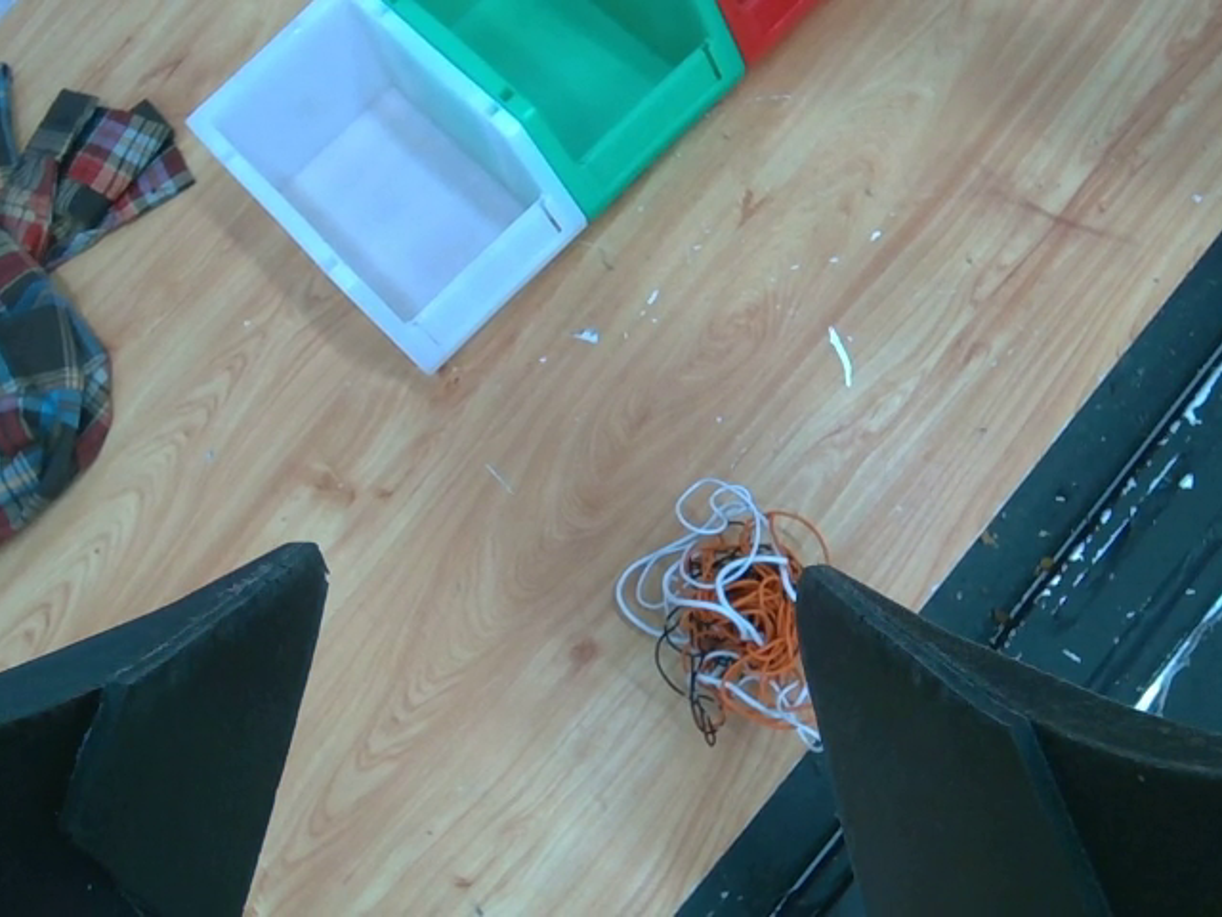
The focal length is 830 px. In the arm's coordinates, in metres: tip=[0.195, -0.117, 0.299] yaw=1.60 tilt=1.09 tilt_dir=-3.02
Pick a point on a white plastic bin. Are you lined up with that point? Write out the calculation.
White plastic bin: pixel (386, 161)
Where the gripper would land if lowered vertically: (650, 621)
Gap right in the image ≈ -0.160 m
Gap up in the image ≈ 0.271 m
Image right, in the arm's axes = (cos(yaw), sin(yaw)) = (cos(1.60), sin(1.60)) = (-0.029, 1.000)
Image up, in the arm's axes = (-sin(yaw), cos(yaw)) = (-1.000, -0.029)
Move = gap right * image right + gap up * image up = -0.160 * (-0.029, 1.000) + 0.271 * (-1.000, -0.029) = (-0.266, -0.168) m
New position = tip + move = (0.195, -0.117) + (-0.266, -0.168) = (-0.071, -0.285) m
Distance to move = sqrt((-0.266)^2 + (-0.168)^2) = 0.315 m
Lined up (within 0.02 m)? 0.315 >= 0.02, so no
